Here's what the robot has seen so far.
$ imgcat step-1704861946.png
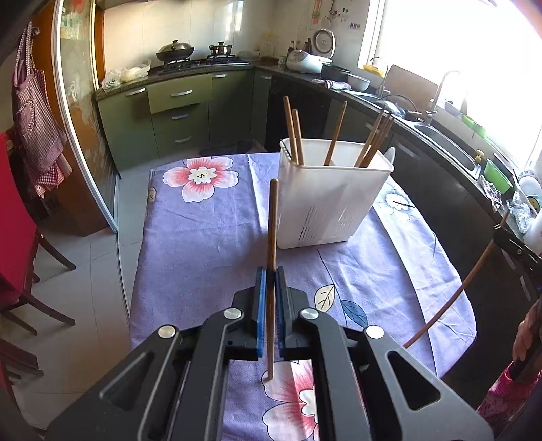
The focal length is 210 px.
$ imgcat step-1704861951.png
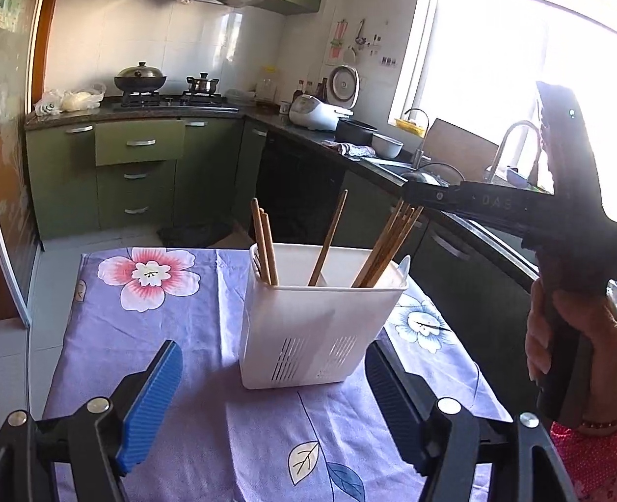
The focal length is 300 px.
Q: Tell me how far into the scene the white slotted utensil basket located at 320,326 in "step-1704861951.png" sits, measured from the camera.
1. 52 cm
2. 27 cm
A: 2
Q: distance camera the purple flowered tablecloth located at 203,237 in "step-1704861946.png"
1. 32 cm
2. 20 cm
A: 1
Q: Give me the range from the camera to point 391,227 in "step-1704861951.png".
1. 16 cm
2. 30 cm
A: 2
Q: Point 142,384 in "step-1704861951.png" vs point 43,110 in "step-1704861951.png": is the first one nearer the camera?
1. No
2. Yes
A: 2
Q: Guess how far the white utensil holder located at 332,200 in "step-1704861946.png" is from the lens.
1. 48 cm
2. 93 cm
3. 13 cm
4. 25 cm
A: 4
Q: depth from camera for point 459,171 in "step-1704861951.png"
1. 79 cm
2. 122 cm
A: 2
